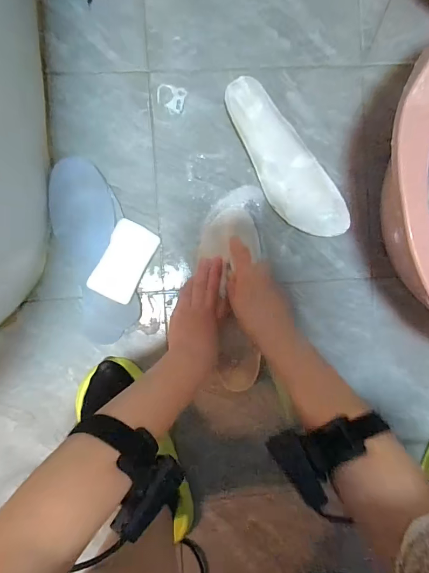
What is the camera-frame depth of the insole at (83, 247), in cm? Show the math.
Edges: (66, 158), (123, 335)
True span across the line of sight ≈ 24.9 cm
Span in the image = √((123 − 66)² + (335 − 158)²) = 186 px
Focal length ≈ 350 px
Depth = focal length × true span ÷ span in the image = 350 × 24.9 ÷ 186 = 46.9 cm
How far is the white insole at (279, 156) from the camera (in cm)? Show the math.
Edges: (228, 84), (337, 236)
True span across the line of sight ≈ 25.7 cm
Span in the image = √((337 − 228)² + (236 − 84)²) = 187 px
Depth = focal length × true span ÷ span in the image = 350 × 25.7 ÷ 187 = 48.1 cm
